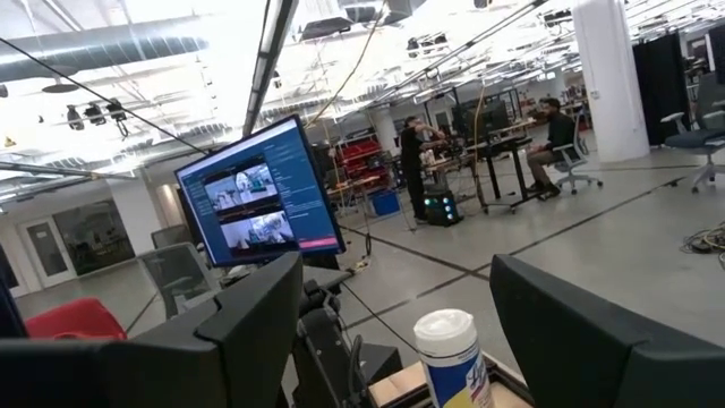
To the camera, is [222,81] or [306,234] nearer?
[306,234]

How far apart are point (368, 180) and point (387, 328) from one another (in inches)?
122.04

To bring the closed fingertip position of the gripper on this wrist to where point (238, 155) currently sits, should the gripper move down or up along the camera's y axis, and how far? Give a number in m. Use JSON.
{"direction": "up", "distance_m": 0.181}

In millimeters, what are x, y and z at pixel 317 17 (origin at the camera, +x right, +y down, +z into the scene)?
(-476, -1972, 3846)

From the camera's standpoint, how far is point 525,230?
4244 mm

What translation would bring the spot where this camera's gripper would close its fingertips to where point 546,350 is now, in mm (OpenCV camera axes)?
(29, 13, -31)

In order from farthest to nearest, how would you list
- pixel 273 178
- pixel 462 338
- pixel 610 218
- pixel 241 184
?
pixel 610 218 > pixel 241 184 > pixel 273 178 > pixel 462 338

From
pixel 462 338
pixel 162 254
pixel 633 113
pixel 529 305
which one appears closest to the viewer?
pixel 529 305

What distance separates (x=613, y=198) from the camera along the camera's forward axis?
4.412m

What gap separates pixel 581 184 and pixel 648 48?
6.411 feet

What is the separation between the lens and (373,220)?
6.680 m

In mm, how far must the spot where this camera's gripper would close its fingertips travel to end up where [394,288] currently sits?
3729

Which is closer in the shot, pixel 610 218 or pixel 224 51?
pixel 224 51

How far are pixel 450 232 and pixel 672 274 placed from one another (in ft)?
8.502

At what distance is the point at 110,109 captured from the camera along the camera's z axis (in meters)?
4.351

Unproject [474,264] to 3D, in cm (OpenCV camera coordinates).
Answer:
(112.9, 60.6, 372.8)

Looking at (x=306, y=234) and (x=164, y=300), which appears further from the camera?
(x=164, y=300)

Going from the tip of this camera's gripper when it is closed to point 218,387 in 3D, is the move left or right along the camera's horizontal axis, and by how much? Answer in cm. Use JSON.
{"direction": "left", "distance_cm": 3.4}

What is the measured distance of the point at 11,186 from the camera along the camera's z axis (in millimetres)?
4474

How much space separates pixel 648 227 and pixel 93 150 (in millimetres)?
6239

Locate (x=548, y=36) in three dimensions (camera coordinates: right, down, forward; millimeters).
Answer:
(2739, -2477, 5365)

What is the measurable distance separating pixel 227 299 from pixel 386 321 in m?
3.189

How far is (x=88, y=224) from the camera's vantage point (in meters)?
4.778

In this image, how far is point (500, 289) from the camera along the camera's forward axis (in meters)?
0.099

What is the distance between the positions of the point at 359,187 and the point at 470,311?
11.435 feet

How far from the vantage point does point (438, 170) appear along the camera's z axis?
5742 mm

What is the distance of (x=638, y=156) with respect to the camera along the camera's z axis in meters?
5.199
